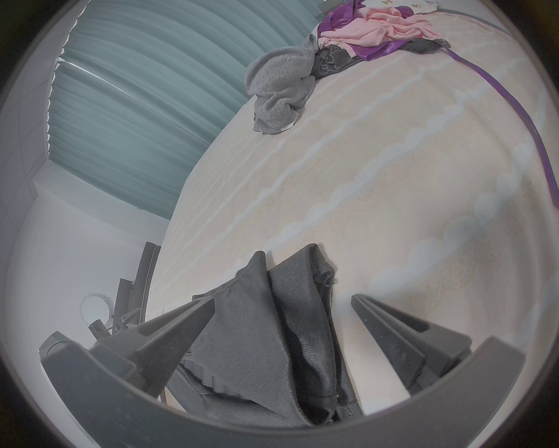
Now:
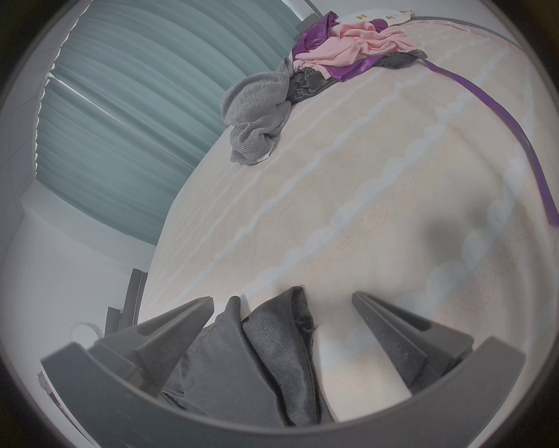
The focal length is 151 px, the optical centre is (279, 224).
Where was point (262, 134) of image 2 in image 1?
[287, 104]
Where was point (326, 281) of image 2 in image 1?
[350, 230]
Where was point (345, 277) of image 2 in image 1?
[368, 226]
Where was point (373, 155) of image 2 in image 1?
[397, 124]
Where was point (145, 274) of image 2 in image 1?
[158, 247]
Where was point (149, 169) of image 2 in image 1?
[165, 145]
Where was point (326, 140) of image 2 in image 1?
[351, 110]
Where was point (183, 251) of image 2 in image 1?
[201, 218]
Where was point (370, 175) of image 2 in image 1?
[393, 140]
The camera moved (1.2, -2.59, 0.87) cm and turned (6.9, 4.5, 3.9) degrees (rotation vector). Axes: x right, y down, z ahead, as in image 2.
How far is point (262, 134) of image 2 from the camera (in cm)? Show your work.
Same point in image 1: (287, 104)
Lens distortion: too large to triangulate
Depth ≈ 23.1 cm
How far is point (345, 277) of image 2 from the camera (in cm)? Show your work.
Same point in image 1: (368, 226)
Lens distortion: too large to triangulate
Depth ≈ 9.2 cm
